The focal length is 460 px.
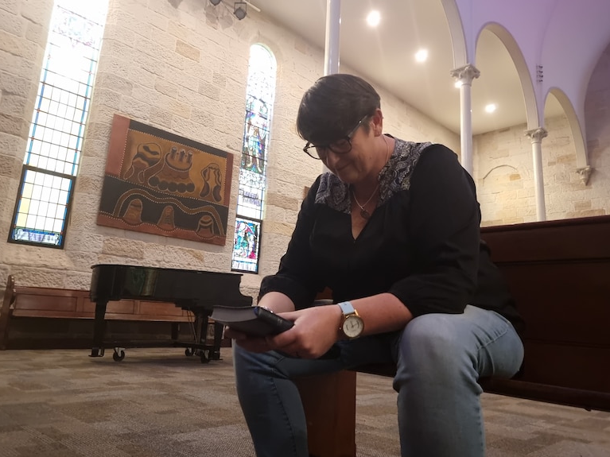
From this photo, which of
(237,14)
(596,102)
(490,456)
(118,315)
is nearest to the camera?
(490,456)

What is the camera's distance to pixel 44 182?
6.19 m

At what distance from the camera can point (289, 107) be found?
891cm

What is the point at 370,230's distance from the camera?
1.20 metres

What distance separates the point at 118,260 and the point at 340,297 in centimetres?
586

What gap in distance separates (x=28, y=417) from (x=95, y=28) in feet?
20.7

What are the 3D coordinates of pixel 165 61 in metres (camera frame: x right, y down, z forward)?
(-2.22, -2.67, 7.31)

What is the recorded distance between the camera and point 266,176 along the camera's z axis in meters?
8.55

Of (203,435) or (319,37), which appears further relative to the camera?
(319,37)

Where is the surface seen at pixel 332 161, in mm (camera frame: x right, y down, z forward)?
(72, -178, 1214)

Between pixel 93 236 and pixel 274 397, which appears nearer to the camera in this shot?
pixel 274 397

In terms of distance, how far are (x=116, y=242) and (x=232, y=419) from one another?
4.73m

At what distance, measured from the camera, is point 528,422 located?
2810 mm

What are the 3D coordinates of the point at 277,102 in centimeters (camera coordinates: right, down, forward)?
(-54, -244, 881)

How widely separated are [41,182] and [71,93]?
1364 millimetres

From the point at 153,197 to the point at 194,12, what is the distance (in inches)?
132

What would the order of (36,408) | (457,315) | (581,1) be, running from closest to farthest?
(457,315)
(36,408)
(581,1)

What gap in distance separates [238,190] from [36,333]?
3835 millimetres

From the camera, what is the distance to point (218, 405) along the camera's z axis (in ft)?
8.98

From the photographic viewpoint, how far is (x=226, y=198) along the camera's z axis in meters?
7.73

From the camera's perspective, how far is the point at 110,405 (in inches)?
102

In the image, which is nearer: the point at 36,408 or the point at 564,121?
the point at 36,408

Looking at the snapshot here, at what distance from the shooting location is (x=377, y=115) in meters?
1.21
